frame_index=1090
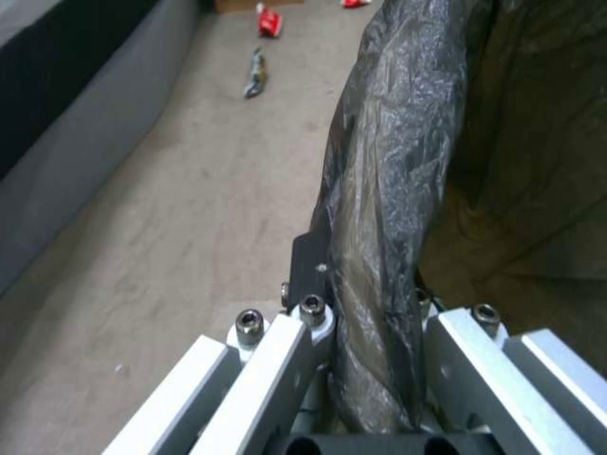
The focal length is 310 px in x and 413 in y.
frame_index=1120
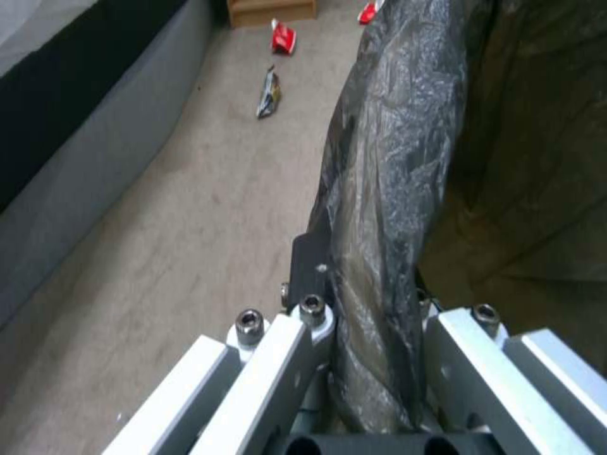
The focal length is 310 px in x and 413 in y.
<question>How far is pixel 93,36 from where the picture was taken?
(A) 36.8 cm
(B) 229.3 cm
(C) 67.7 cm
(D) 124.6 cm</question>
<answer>(C)</answer>
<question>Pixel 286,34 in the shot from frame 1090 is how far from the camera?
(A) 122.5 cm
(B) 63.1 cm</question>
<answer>(A)</answer>
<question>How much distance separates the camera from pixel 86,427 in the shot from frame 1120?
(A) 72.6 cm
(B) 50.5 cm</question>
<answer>(B)</answer>
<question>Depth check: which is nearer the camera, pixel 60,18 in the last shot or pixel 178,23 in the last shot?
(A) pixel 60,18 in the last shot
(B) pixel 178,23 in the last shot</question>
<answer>(A)</answer>
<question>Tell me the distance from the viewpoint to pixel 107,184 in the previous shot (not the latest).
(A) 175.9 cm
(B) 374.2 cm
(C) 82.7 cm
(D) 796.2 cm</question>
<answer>(C)</answer>
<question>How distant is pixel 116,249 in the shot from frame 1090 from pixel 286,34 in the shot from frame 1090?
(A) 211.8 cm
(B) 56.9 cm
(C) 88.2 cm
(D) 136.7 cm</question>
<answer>(C)</answer>
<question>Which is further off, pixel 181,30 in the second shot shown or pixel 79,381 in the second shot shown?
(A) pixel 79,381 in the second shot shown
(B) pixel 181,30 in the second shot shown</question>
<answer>(B)</answer>
